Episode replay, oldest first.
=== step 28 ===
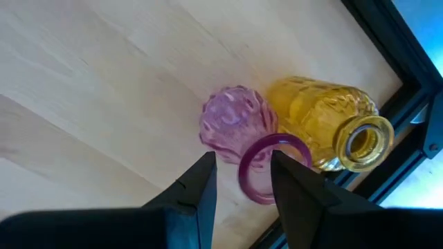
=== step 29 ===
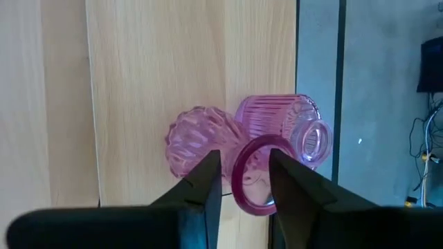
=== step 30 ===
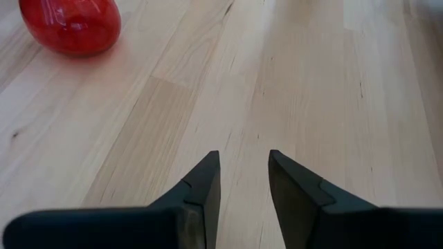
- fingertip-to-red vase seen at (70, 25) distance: 17.2 cm.
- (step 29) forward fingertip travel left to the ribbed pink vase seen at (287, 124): 5.6 cm.
